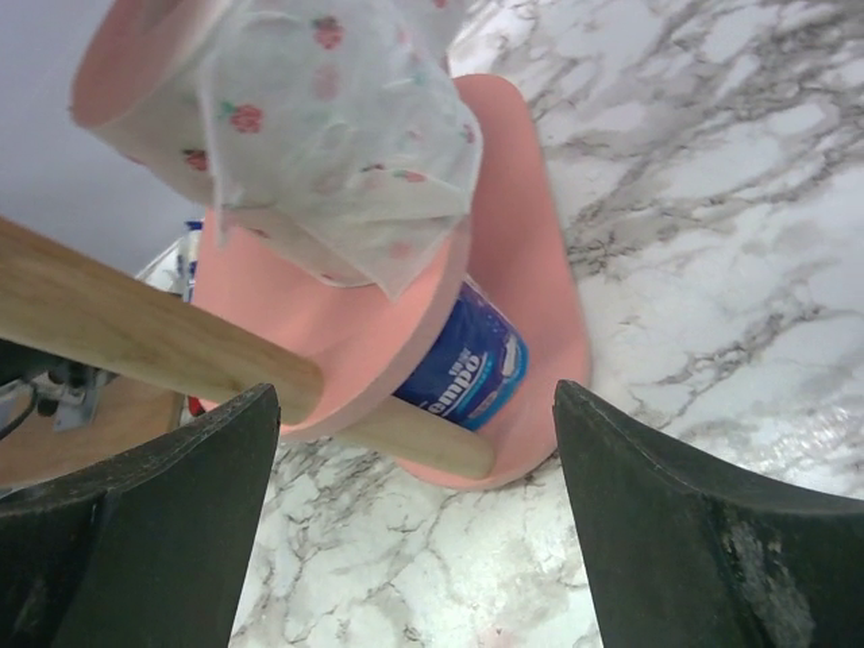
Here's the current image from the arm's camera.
teleop check: sideways distance from claw to the marble @ (699, 122) (centimeters)? Roughly is fine.
Answer:
21 right
Would moving the gripper 40 cm in its pointing direction leave it still before the marble @ (699, 122)? Answer yes or no.
Answer:
No.
